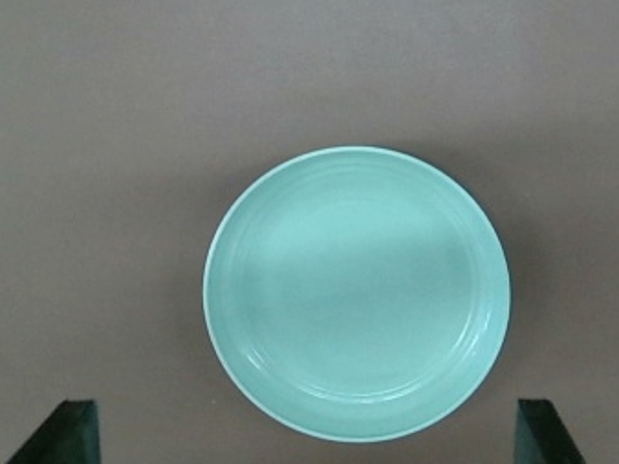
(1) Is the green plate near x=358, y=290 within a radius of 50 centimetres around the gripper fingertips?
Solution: Yes
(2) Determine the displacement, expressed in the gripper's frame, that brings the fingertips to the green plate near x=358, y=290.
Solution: Right 1.3 centimetres, down 6.1 centimetres, forward 30.8 centimetres
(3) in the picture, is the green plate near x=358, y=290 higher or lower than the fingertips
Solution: Higher
